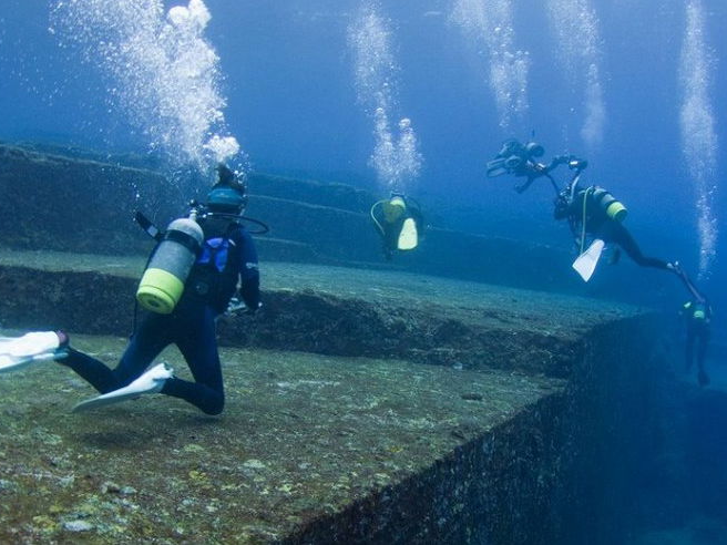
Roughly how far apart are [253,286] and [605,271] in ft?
58.8

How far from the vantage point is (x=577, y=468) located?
6.52 meters

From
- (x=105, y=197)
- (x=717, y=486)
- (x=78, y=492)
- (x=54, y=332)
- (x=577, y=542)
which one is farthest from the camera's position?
(x=717, y=486)

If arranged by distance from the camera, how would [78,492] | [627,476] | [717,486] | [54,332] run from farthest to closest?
[717,486] → [627,476] → [54,332] → [78,492]

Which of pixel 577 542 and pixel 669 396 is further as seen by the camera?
pixel 669 396

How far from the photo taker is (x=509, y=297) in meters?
9.63

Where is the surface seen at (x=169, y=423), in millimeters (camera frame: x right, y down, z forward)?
(-1052, 835, 3472)

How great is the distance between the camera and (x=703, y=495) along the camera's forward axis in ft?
42.2

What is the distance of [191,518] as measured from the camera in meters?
2.38

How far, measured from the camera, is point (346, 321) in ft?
20.1

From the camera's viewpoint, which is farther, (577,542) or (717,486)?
(717,486)

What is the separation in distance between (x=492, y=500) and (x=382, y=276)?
22.4 feet

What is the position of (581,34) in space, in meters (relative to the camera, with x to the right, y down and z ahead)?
(23.64, -25.82, 62.21)

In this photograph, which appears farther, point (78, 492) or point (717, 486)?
point (717, 486)

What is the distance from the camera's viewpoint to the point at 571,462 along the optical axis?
19.9 feet

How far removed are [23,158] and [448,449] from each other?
6.98m

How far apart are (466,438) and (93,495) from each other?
2.02m

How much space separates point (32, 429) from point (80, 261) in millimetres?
4150

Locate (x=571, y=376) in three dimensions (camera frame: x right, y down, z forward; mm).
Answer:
(2127, 1062, 5875)

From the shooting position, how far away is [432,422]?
3.88 m

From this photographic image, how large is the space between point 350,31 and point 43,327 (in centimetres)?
6059

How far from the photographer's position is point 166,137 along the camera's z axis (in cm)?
1930

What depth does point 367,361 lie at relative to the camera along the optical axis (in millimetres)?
5845
